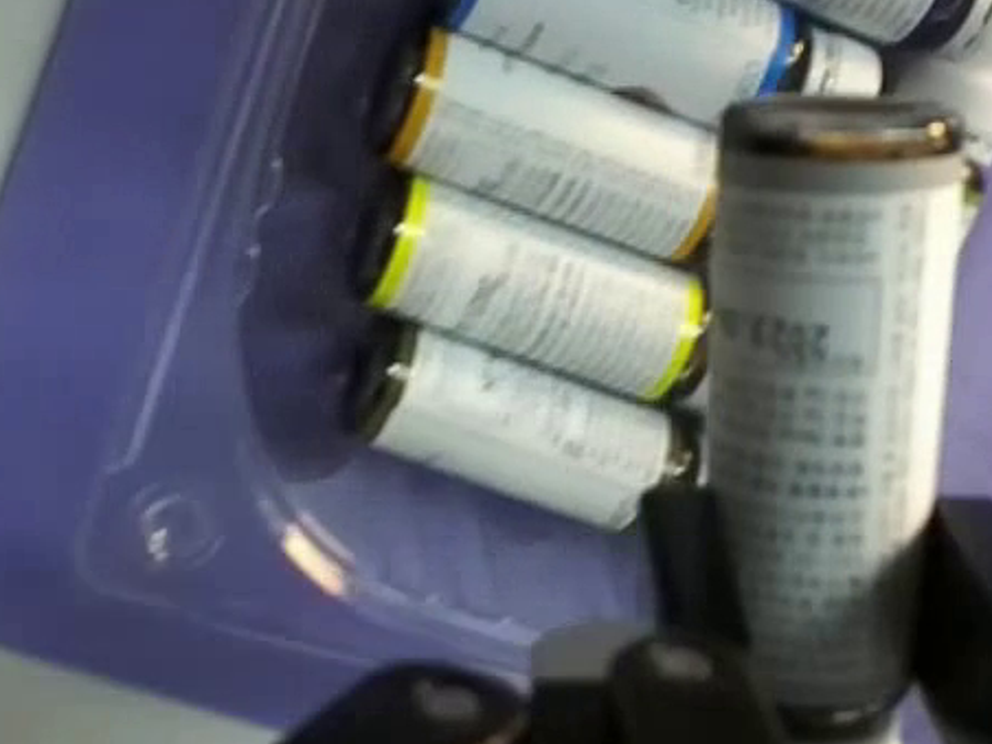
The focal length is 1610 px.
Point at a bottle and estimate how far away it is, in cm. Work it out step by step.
Pixel: (837, 325)
Edges: (703, 417), (940, 446)
Span in pixels = √((940 - 703)² + (446 - 417)²) = 239 px
Actual span ≈ 2.3 cm
Distance from the camera = focal length · actual span / span in pixels = 1610 · 2.3 / 239 = 15.5 cm
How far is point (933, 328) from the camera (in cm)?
15.2
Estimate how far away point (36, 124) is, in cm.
27.2
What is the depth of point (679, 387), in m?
0.288
